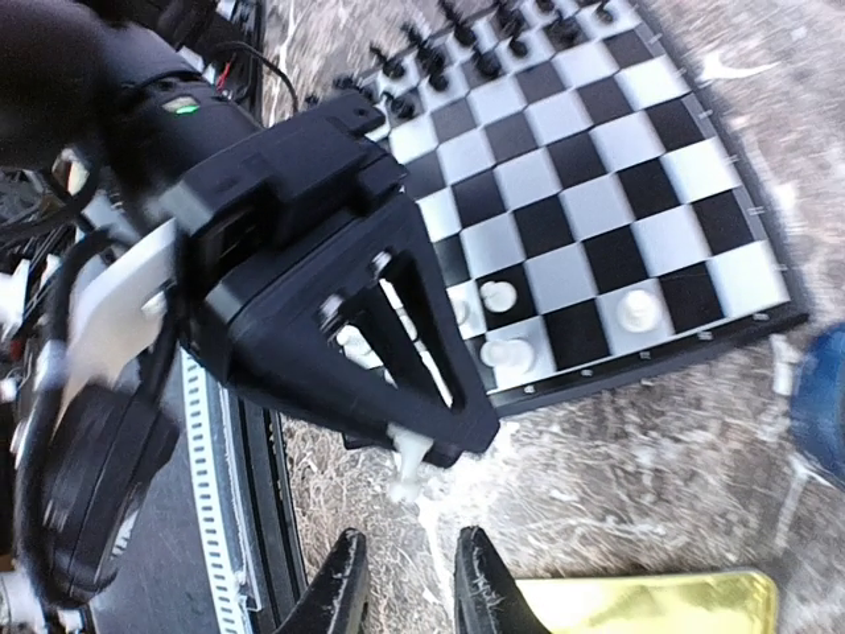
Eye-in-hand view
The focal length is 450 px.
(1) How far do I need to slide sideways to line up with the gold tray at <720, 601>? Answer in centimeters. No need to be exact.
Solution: Maybe 16 cm to the right.
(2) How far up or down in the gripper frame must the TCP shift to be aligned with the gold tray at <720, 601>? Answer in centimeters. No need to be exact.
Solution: The gripper should go 12 cm down.
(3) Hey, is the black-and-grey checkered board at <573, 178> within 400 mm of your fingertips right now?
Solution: yep
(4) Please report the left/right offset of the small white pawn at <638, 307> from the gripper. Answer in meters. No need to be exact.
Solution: That's 0.11 m to the right.
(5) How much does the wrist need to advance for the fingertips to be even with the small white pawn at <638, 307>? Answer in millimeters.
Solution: About 125 mm.
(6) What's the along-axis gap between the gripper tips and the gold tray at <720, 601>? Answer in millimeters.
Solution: 25 mm in the pointing direction.
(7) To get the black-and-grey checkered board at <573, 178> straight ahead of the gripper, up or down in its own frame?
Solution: Shift up.
